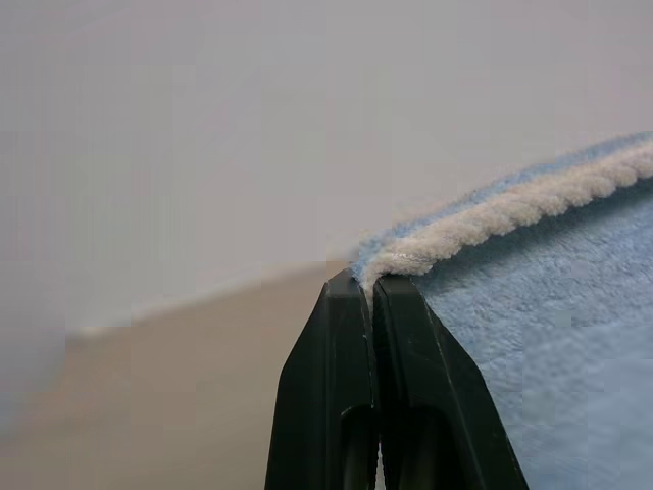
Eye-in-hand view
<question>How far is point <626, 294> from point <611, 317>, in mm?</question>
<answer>8 mm</answer>
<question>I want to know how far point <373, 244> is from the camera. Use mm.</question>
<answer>97 mm</answer>
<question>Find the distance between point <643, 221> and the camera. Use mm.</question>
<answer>103 mm</answer>
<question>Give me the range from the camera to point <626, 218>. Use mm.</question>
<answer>105 mm</answer>
